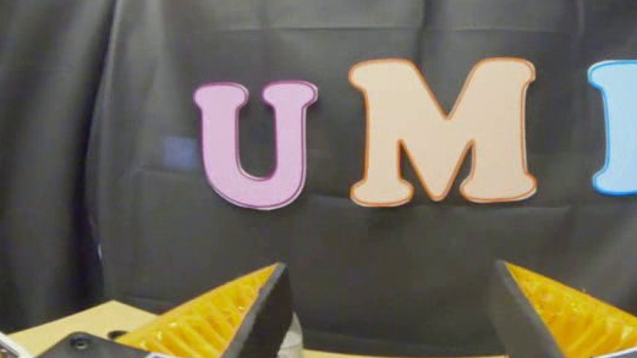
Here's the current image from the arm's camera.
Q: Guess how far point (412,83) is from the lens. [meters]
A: approximately 0.701 m
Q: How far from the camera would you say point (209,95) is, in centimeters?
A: approximately 85.7 cm
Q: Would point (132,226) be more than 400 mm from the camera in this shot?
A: yep
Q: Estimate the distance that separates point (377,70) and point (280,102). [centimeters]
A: approximately 21.0 cm
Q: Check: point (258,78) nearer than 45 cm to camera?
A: nope
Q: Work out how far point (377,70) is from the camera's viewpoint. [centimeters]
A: approximately 72.1 cm
